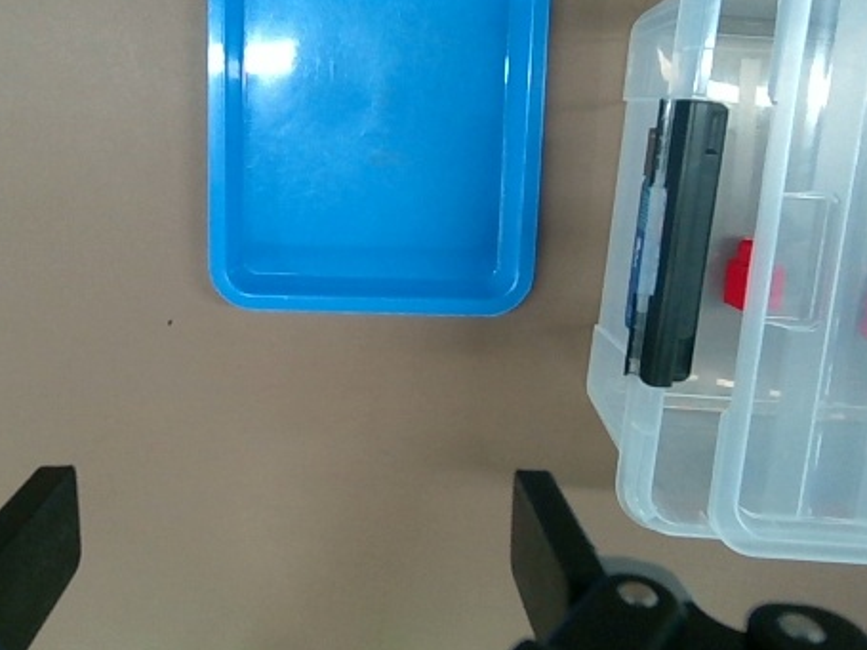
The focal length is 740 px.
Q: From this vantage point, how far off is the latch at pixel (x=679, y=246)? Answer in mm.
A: 446
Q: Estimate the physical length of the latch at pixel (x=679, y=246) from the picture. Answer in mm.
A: 178
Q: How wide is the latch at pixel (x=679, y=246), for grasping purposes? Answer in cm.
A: 4.8
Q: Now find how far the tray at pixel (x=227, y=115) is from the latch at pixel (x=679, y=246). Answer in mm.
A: 342
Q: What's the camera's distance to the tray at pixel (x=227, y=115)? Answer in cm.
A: 58.5
